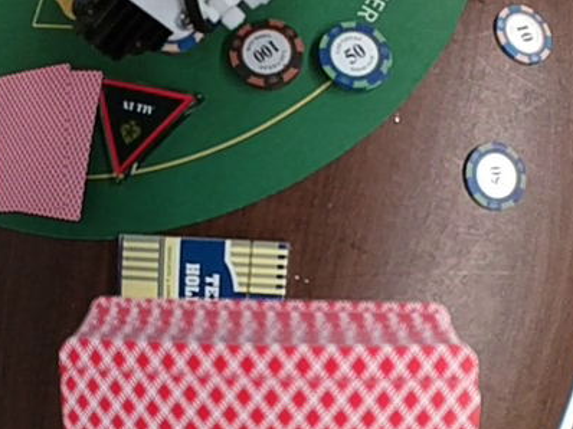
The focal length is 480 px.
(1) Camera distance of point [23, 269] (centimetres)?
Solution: ~26.8 cm
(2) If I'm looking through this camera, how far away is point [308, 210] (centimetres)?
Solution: ~27.0 cm
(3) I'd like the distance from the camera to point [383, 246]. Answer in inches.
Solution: ~10.6 in
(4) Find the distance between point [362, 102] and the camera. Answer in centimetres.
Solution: ~26.9 cm
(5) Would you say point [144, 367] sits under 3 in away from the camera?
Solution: yes
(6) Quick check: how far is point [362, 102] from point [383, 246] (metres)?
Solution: ~0.082 m
